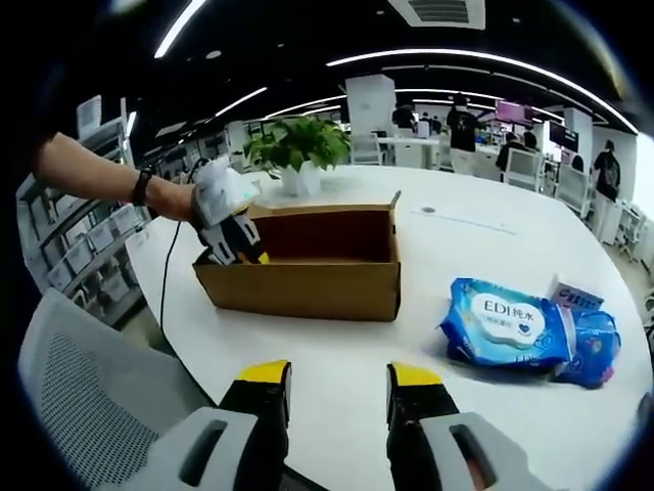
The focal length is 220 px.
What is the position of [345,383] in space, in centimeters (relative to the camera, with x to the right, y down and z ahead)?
(0.9, 12.7, 20.4)

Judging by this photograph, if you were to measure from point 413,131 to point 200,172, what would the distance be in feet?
17.893

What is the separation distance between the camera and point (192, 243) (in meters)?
0.568

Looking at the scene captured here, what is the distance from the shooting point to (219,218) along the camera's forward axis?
22.8cm

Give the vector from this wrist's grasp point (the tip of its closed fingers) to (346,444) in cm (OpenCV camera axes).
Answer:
(-0.2, 11.1, 1.9)

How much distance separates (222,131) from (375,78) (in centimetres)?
439.2

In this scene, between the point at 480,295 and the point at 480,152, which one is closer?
the point at 480,295

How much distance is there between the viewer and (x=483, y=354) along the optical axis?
0.562 ft

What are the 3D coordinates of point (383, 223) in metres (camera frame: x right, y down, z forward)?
(0.077, -0.064, 0.346)

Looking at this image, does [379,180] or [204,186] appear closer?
[204,186]

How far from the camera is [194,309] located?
323 millimetres

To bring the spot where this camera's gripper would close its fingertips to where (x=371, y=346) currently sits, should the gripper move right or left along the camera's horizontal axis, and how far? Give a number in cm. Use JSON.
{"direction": "right", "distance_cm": 2.9}

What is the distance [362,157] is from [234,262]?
3335 mm

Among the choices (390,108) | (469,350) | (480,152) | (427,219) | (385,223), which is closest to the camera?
(469,350)

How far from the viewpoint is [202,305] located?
331 millimetres

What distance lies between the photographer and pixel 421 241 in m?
0.413

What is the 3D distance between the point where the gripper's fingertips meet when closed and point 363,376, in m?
0.106

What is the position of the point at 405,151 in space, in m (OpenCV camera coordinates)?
(1.001, -1.629, 2.775)

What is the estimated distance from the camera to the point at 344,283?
239 millimetres

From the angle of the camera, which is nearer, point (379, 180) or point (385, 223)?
point (385, 223)

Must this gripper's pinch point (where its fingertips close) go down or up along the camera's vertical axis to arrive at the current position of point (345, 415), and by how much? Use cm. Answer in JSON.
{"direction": "down", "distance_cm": 9.3}

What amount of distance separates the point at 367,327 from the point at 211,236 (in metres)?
0.237

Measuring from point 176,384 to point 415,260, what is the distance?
426 millimetres

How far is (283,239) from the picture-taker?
1.330ft

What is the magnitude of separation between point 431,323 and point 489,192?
0.715m

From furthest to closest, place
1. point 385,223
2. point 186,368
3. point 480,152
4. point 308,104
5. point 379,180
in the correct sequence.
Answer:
point 308,104, point 480,152, point 379,180, point 385,223, point 186,368

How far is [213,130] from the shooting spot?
14.816ft
